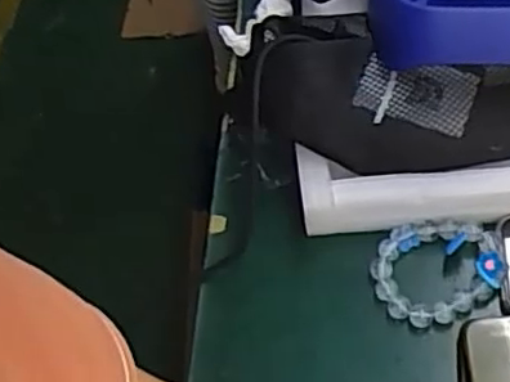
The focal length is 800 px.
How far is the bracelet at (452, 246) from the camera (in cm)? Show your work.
Opposite edges: (369, 274), (503, 274)
Physical span ≈ 9.0 cm
Span in pixels = 503 - 369 = 134 px
Distance = focal length * physical span / span in pixels = 800 * 9.0 / 134 = 53.7 cm
